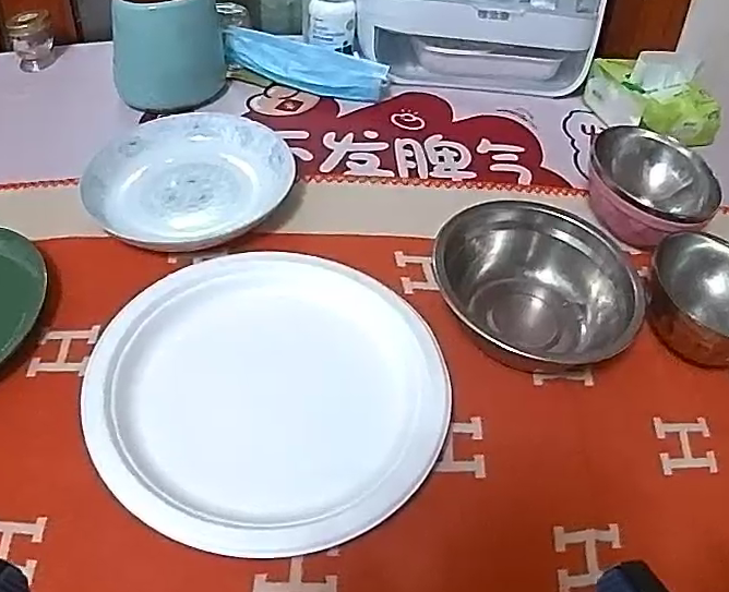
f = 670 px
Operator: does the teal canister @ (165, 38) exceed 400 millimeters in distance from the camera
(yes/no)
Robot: yes
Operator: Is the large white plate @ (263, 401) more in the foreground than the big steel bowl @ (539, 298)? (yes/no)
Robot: yes
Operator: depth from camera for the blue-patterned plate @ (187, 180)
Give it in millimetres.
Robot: 558
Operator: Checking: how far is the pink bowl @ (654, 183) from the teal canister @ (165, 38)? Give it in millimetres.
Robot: 467
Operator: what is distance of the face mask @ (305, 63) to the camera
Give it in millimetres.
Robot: 665
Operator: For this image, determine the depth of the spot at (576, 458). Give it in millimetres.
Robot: 409
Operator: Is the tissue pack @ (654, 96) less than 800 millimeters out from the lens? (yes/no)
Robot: yes
